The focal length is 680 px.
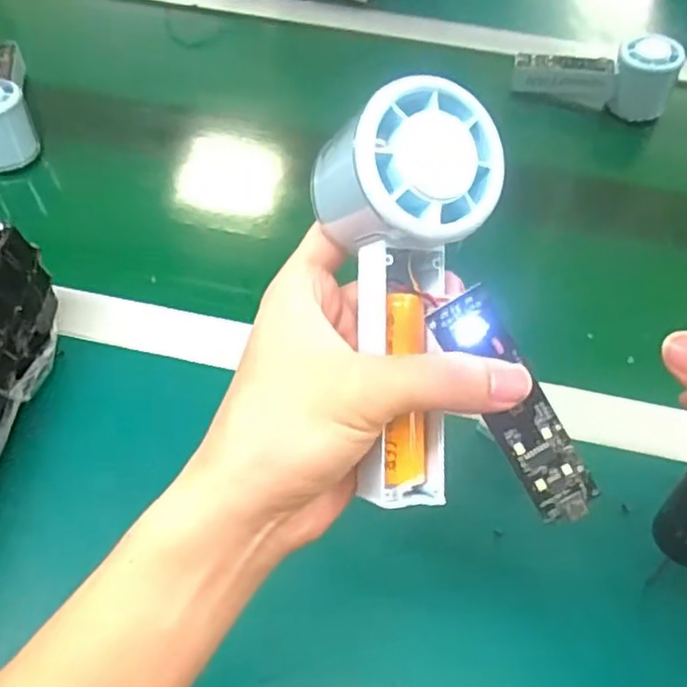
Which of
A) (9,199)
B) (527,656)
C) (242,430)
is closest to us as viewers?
(242,430)

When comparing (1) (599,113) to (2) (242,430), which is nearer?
(2) (242,430)

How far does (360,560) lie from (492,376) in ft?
0.756

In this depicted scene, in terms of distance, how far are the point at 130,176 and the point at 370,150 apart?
51.5 cm

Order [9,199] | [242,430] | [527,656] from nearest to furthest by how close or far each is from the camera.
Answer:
1. [242,430]
2. [527,656]
3. [9,199]

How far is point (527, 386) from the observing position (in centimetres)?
23.0

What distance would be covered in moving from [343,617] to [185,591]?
0.193 m

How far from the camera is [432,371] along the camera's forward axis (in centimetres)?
22.4

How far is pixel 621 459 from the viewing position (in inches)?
17.51

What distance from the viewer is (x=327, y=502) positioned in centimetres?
25.2

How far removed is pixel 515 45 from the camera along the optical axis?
753 millimetres

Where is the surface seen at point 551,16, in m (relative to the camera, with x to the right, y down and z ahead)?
(0.326, -0.512, 1.059)

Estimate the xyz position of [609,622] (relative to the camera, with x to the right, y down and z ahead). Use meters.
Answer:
(0.157, 0.165, 0.400)

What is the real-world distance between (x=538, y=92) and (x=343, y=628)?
0.539 metres

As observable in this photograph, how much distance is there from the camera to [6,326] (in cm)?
42.3

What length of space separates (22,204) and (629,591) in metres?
0.594

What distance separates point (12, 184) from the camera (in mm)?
621

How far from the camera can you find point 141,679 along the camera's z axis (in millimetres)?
240

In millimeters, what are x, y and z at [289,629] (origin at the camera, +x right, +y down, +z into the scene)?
(-32, 169, 399)

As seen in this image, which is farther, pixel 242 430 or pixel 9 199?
pixel 9 199

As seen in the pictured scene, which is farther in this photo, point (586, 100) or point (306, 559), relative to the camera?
point (586, 100)

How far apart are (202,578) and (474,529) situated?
226 millimetres

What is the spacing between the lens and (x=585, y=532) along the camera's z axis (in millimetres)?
421
